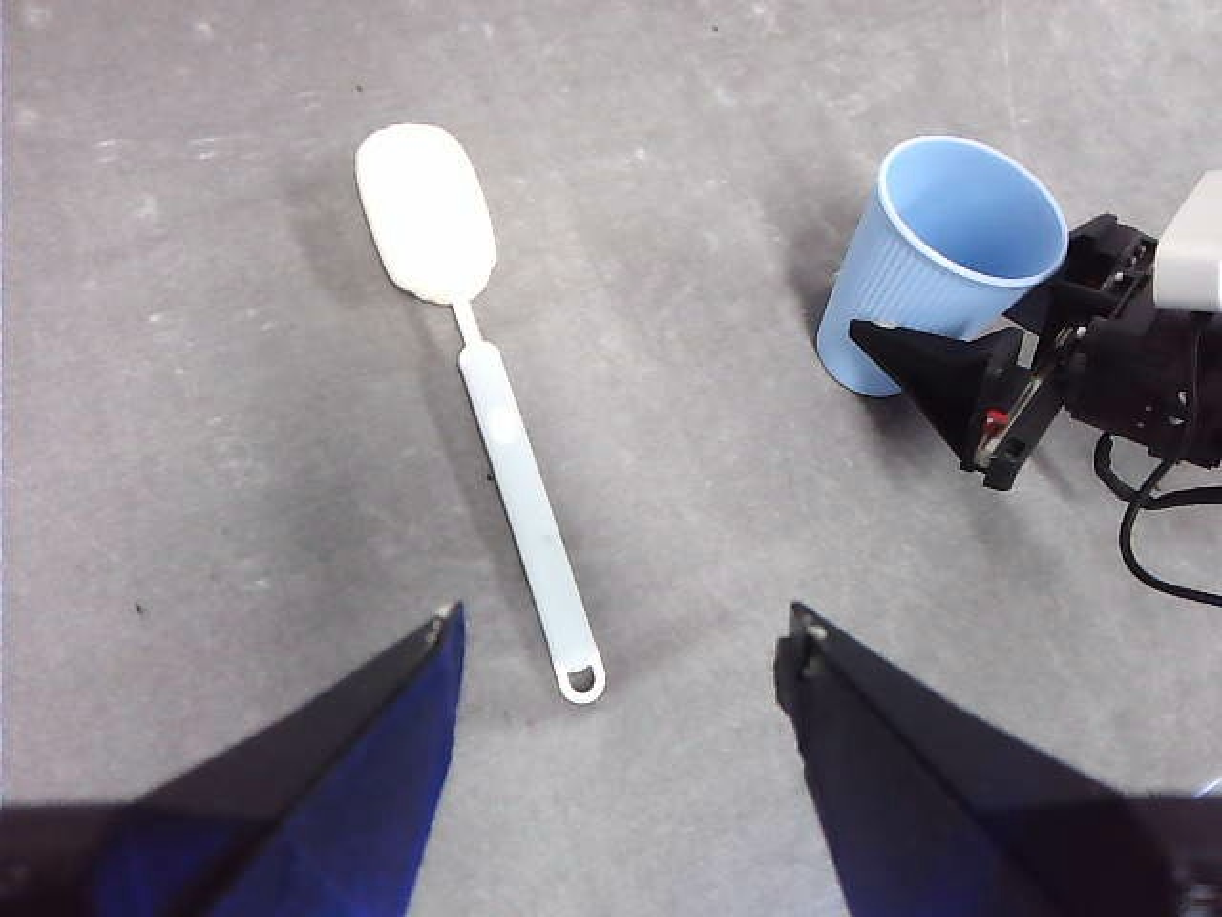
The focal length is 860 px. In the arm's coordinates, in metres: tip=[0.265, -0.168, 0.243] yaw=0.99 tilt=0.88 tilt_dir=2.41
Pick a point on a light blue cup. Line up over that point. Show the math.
Light blue cup: at (961, 230)
Spot straight below the gripper: (521, 823)
Error right in the picture ≈ 0.187 m
Error up in the picture ≈ 0.252 m
Picture right, in the arm's axes = (cos(yaw), sin(yaw)) = (cos(0.99), sin(0.99)) = (0.549, 0.836)
Picture up, in the arm's axes = (-sin(yaw), cos(yaw)) = (-0.836, 0.549)
Move = error right * picture right + error up * picture up = 0.187 * (0.549, 0.836) + 0.252 * (-0.836, 0.549) = (-0.108, 0.295) m
New position = tip + move = (0.265, -0.168) + (-0.108, 0.295) = (0.157, 0.127) m
Distance to move = sqrt((-0.108)^2 + 0.295^2) = 0.314 m
Lined up before moving (within 0.02 m)? 0.314 >= 0.02, so no
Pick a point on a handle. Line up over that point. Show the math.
Handle: at (537, 533)
Spot straight below the gripper: (521, 823)
Error right in the picture ≈ -0.001 m
Error up in the picture ≈ 0.112 m
Picture right, in the arm's axes = (cos(yaw), sin(yaw)) = (cos(0.99), sin(0.99)) = (0.549, 0.836)
Picture up, in the arm's axes = (-sin(yaw), cos(yaw)) = (-0.836, 0.549)
Move = error right * picture right + error up * picture up = -0.001 * (0.549, 0.836) + 0.112 * (-0.836, 0.549) = (-0.094, 0.061) m
New position = tip + move = (0.265, -0.168) + (-0.094, 0.061) = (0.171, -0.107) m
Distance to move = sqrt((-0.094)^2 + 0.061^2) = 0.112 m
Lined up before moving (within 0.02 m)? 0.112 >= 0.02, so no
